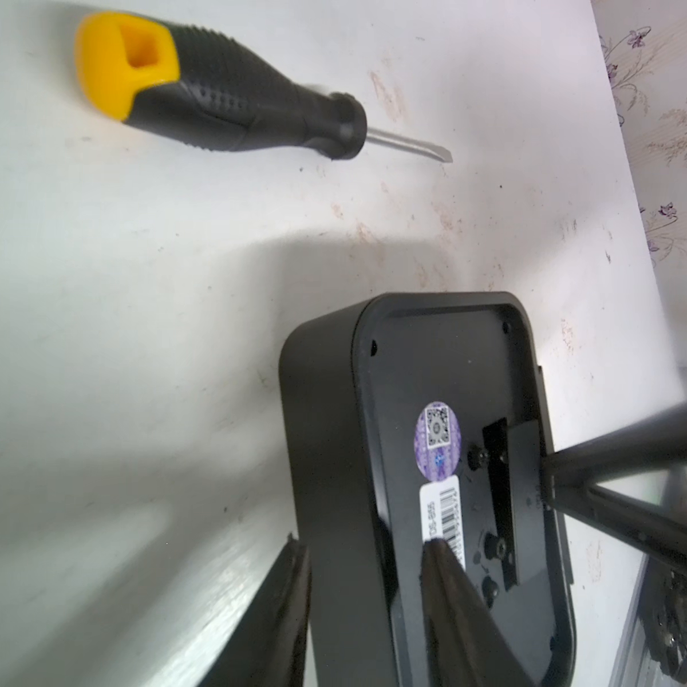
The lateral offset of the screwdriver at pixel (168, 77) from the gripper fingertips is 2 in to the left.
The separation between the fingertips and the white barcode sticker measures 1 in.
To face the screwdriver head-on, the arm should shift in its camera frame up.
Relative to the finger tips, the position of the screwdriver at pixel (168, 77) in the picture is higher.
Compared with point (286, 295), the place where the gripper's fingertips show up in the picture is lower.
